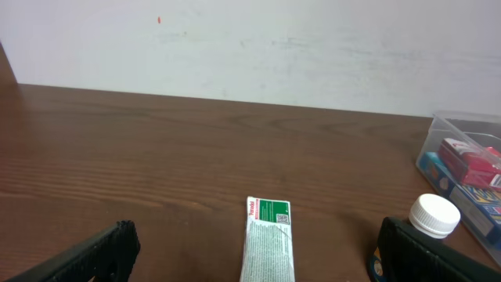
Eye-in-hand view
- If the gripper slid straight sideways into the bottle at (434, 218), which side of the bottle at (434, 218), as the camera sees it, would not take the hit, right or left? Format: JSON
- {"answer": "right"}
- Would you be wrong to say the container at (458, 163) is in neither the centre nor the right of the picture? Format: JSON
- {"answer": "yes"}
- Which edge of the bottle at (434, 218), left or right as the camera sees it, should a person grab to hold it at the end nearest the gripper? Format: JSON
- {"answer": "left"}
